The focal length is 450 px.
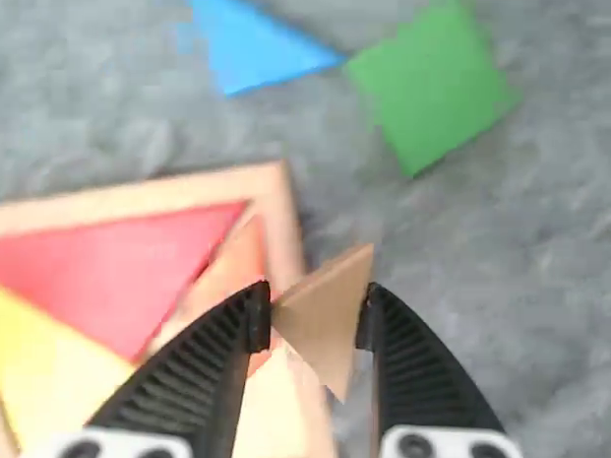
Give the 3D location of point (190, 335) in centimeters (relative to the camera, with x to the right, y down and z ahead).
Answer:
(-2.7, 2.5, 10.4)

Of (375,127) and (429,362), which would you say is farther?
(375,127)

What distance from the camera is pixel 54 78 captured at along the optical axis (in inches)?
5.41

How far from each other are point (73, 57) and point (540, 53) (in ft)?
0.461

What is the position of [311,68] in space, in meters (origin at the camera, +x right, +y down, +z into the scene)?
(0.002, -0.046, 0.128)

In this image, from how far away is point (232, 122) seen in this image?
140 millimetres

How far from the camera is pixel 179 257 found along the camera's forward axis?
0.142 metres

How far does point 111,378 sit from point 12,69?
0.107m

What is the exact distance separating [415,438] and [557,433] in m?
0.125

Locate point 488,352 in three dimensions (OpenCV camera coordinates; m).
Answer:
(0.064, 0.043, 0.159)

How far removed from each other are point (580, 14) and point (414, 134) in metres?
0.059

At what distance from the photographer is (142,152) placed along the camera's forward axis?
0.468ft

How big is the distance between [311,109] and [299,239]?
0.041 m

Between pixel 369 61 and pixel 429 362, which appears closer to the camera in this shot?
pixel 429 362

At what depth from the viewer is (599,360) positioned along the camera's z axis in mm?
159

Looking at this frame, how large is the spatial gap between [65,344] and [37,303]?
0.058ft

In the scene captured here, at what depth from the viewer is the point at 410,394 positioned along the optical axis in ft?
0.291

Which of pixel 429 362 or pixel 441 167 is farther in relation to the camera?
pixel 441 167

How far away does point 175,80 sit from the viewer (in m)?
0.137

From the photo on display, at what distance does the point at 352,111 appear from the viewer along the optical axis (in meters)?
0.138

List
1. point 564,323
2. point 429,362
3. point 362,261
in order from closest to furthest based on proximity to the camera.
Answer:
point 429,362 → point 362,261 → point 564,323

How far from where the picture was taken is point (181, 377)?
0.300ft

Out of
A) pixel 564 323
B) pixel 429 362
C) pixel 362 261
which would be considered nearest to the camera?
pixel 429 362
